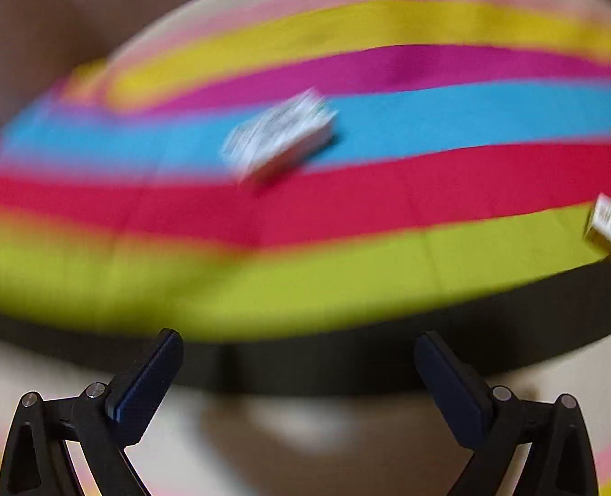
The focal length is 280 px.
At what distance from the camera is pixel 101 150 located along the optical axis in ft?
0.522

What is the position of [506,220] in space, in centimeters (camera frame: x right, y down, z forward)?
(10.4, -1.4, 11.7)

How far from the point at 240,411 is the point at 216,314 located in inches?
2.02

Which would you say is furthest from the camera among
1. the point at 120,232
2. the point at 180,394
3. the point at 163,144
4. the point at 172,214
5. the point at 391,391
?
the point at 163,144

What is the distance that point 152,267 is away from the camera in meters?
0.134

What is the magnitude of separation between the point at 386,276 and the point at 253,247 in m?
0.073

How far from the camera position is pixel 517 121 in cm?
14.6

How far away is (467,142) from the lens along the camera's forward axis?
0.152m

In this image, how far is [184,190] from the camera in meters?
0.167

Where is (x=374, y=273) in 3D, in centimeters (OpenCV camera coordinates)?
(3.1, 1.2, 12.5)

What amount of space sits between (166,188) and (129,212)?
0.031 metres

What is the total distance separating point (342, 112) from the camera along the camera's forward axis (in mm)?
180

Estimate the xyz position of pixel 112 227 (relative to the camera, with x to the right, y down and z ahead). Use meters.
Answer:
(-0.111, -0.012, 0.134)

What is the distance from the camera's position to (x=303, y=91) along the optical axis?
7.47 inches

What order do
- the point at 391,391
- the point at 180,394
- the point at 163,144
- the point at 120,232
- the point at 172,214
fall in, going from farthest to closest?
the point at 163,144, the point at 172,214, the point at 120,232, the point at 180,394, the point at 391,391

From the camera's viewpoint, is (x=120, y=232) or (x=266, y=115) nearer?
(x=120, y=232)

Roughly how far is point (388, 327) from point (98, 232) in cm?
15.9

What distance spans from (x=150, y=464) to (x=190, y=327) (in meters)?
0.081

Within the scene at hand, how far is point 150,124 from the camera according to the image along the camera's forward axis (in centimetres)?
19.2

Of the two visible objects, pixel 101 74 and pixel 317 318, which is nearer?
pixel 317 318

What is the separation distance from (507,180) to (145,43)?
1.014 feet

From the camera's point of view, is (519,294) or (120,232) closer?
(519,294)

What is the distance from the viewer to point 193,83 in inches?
7.63
